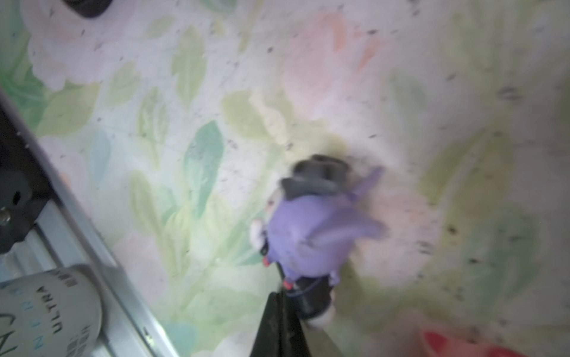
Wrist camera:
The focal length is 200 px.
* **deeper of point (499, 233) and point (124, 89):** point (124, 89)
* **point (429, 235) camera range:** 8.1 centimetres
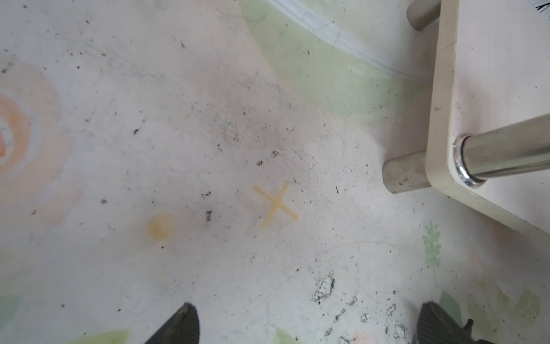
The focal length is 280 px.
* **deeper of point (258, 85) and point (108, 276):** point (258, 85)
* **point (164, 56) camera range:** 16.6 centimetres
